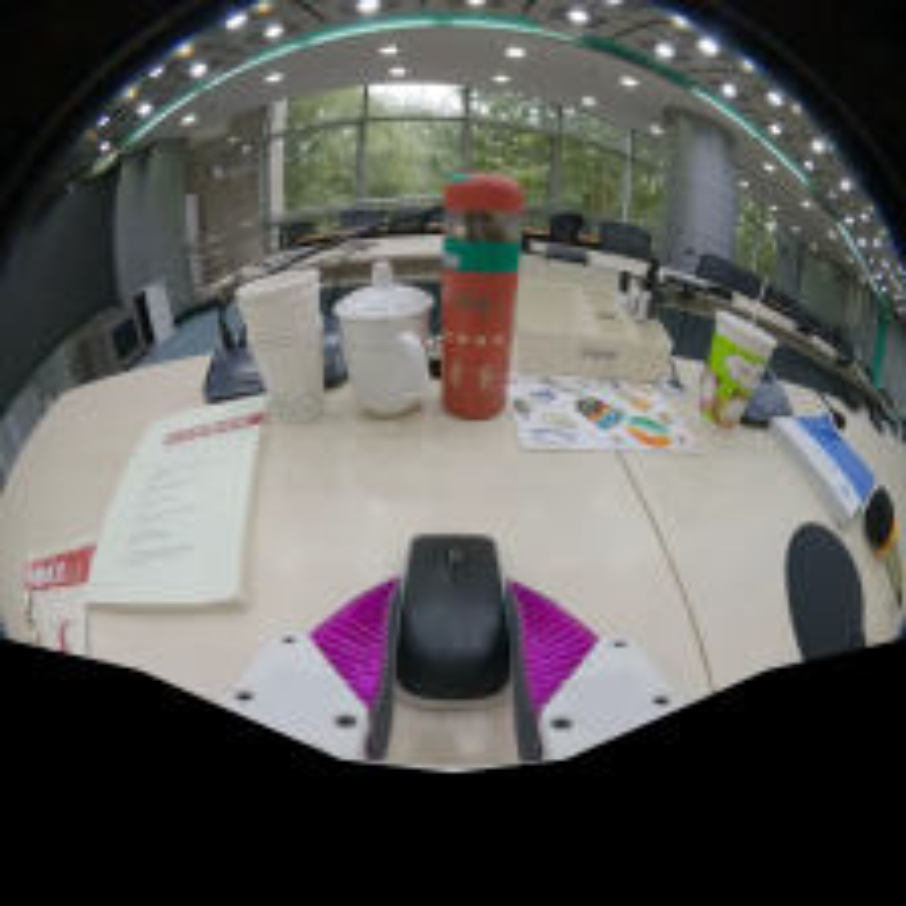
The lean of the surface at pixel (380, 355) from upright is 5°.
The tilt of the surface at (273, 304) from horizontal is 89°.
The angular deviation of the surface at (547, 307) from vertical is 51°.
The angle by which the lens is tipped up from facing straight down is 50°.
